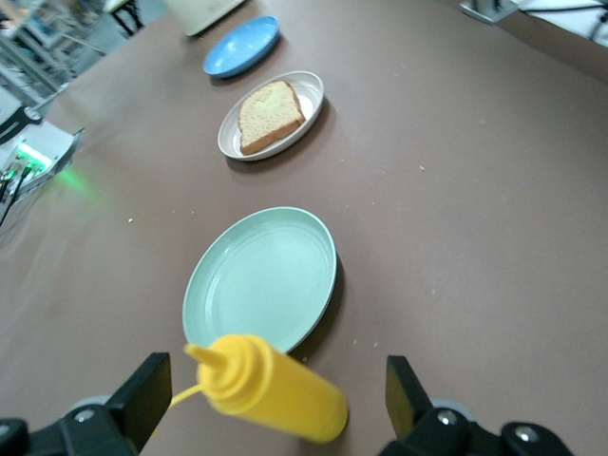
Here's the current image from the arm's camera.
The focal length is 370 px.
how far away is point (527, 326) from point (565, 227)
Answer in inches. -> 3.8 inches
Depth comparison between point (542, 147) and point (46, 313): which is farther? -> Point (46, 313)
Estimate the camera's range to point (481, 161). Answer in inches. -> 15.5 inches
